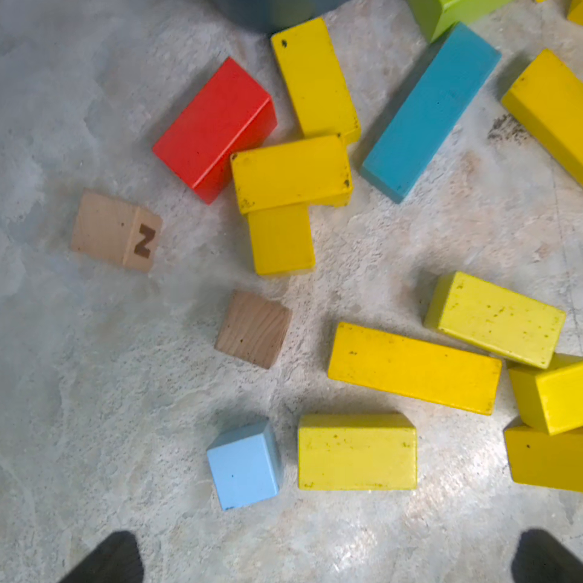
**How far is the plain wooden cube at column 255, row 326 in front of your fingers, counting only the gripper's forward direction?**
11.2 cm

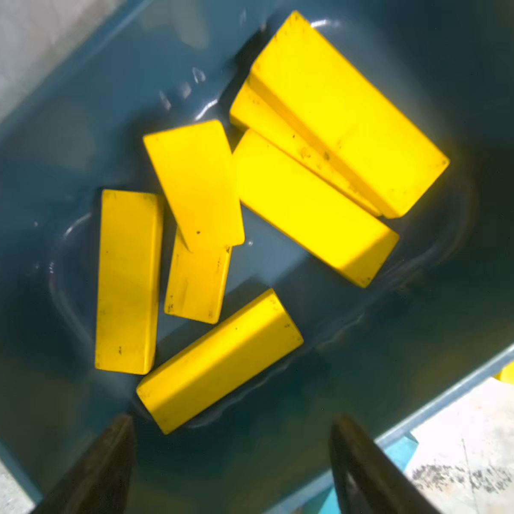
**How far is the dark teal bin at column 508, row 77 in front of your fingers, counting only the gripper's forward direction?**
6.0 cm

